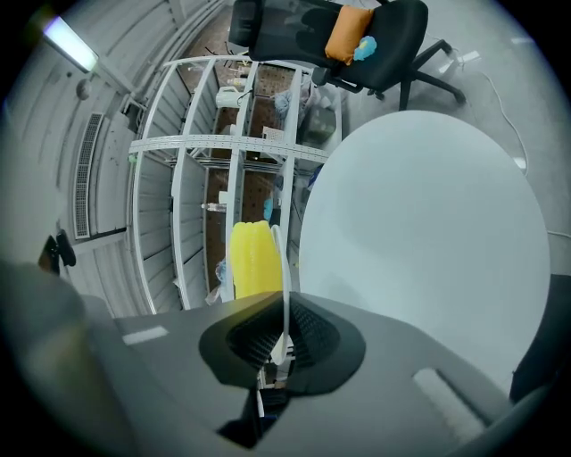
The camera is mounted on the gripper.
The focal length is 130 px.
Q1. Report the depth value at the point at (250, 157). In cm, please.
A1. 135.6 centimeters.

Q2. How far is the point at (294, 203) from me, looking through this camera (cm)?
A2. 147.7 centimeters.

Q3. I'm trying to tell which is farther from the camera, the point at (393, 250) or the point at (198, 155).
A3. The point at (198, 155).

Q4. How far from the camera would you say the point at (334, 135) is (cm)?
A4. 100.6 centimeters.

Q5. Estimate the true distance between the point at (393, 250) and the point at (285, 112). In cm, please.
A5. 140.5 centimeters.

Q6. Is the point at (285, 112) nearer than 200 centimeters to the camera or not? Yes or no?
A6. Yes.

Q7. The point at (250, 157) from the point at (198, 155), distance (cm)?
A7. 56.7 centimeters.

